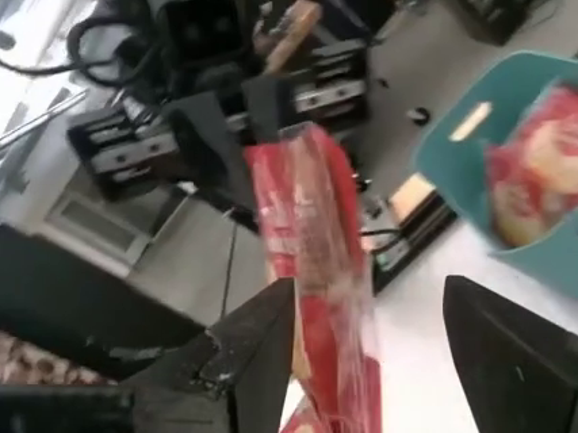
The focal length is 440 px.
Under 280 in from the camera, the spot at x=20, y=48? Yes.
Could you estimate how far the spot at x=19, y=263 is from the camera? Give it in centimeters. About 293.9 cm from the camera.
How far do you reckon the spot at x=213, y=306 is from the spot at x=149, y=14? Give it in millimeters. About 3558 mm, straight-line.
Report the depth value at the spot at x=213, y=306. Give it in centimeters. The camera is 369.7 cm from the spot at x=213, y=306.
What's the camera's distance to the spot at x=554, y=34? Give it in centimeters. It's roughly 208.3 cm from the lens.
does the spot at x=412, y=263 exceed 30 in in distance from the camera No.
